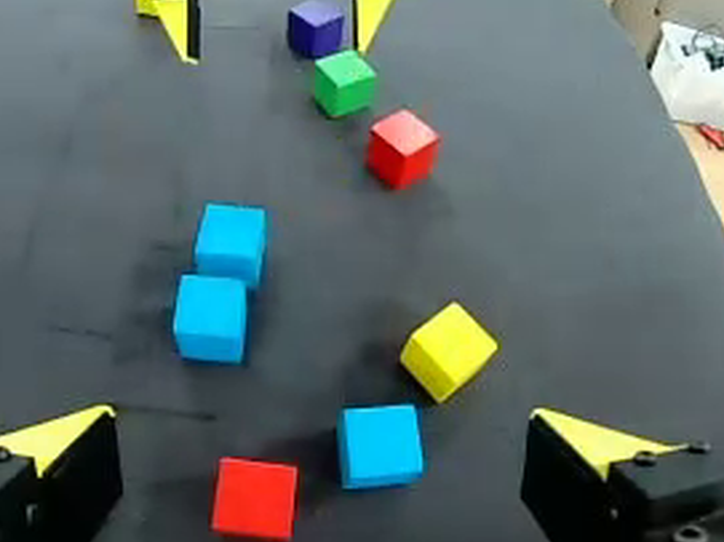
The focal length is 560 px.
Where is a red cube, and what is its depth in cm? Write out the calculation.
Position in the image: (404, 145)
Edges: (380, 175), (424, 124)
Apparent span = √((424 - 380)² + (175 - 124)²) = 67 px
Physical span ≈ 4.0 cm
Depth = focal length × physical span / apparent span = 560 × 4.0 / 67 = 33.4 cm
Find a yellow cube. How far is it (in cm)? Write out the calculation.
Position in the image: (444, 353)
Edges: (416, 381), (477, 321)
Apparent span = √((477 - 416)² + (381 - 321)²) = 86 px
Physical span ≈ 4.0 cm
Depth = focal length × physical span / apparent span = 560 × 4.0 / 86 = 26.0 cm
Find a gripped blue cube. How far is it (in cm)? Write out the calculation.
Position in the image: (207, 300)
Edges: (209, 279), (209, 361)
Apparent span = 361 - 279 = 82 px
Physical span ≈ 3.9 cm
Depth = focal length × physical span / apparent span = 560 × 3.9 / 82 = 26.6 cm
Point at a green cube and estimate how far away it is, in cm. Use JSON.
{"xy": [343, 92], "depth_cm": 35.8}
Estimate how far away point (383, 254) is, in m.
0.31
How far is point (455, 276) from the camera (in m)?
0.30
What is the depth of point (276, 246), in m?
0.31
